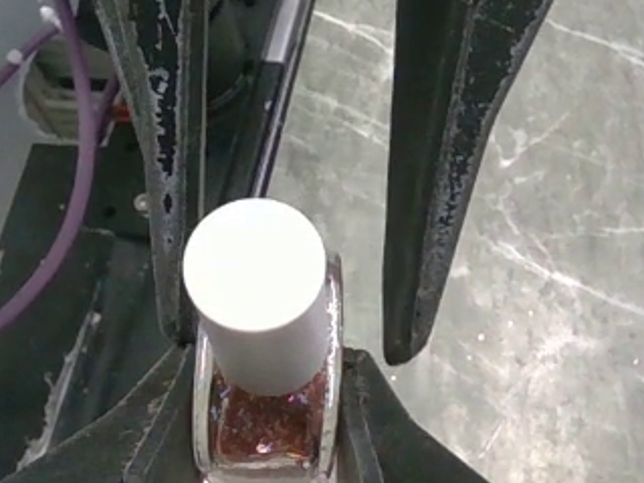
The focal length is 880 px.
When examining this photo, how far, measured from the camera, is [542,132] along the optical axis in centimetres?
45.0

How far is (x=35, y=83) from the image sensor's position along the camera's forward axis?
1.604 ft

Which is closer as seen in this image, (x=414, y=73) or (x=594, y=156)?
(x=414, y=73)

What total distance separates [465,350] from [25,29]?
31.9 centimetres

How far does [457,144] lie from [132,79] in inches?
1.86

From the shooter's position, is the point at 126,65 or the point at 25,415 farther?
the point at 25,415

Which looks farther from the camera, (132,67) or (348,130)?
(348,130)

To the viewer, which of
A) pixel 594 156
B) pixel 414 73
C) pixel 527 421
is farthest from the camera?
pixel 594 156

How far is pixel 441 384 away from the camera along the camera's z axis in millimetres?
399

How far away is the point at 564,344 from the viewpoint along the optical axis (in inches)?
15.74

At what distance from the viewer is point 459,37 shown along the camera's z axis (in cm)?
12.2

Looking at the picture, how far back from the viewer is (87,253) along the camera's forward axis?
1.450 ft

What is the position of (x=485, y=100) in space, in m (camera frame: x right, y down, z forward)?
(0.023, -0.020, 0.125)

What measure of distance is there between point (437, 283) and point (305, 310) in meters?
0.046

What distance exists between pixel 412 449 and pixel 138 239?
0.364 m

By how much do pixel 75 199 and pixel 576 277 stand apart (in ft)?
0.791

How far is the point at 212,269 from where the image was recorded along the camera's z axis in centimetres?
9.6

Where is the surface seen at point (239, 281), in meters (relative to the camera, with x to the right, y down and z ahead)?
(-0.009, 0.004, 0.095)

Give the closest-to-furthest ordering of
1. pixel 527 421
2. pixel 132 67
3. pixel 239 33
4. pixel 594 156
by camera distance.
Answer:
pixel 132 67
pixel 527 421
pixel 594 156
pixel 239 33

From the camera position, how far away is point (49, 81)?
0.486 m

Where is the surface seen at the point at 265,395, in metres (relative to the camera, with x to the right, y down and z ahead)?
(-0.008, 0.021, 0.117)

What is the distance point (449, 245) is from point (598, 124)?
13.47 inches

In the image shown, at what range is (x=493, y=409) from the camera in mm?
391
